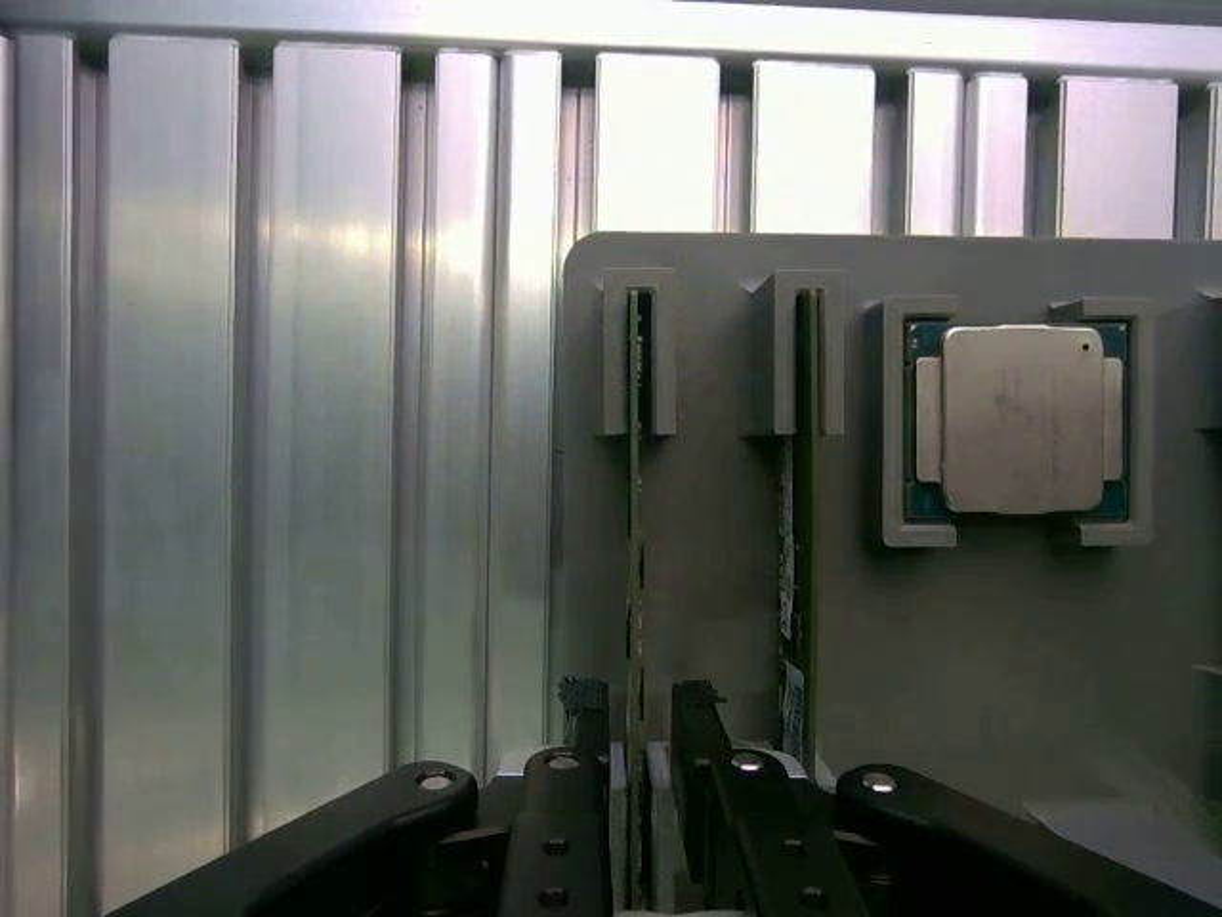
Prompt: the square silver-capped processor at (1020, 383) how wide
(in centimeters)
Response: ~3.7 centimeters

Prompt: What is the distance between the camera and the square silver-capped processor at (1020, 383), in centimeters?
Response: ~17.0 centimeters

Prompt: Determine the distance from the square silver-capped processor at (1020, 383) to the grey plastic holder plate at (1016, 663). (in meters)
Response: ~0.070 meters

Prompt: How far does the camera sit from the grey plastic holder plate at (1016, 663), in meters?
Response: ~0.186 meters

